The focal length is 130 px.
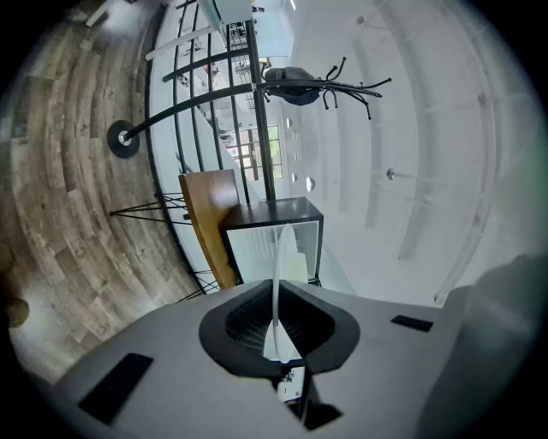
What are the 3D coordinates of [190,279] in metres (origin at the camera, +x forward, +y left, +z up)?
(1.716, 1.312, -0.945)

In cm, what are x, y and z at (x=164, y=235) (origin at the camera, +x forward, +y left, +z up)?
(136.1, 139.8, -20.1)

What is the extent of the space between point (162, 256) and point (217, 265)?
1190 mm

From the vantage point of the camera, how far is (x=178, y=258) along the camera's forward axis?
1.549 meters

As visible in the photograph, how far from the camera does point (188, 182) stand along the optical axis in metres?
0.516

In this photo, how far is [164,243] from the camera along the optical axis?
4.421ft

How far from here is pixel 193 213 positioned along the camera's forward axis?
55.5 cm

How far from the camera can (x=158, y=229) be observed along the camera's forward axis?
1276 millimetres

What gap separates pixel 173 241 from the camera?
58.97 inches

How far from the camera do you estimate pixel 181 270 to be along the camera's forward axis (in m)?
1.560

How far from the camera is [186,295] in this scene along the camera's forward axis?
1547 millimetres

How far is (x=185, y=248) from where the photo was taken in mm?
1618

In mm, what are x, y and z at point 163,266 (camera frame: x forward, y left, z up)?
(1268, 1366, -577)
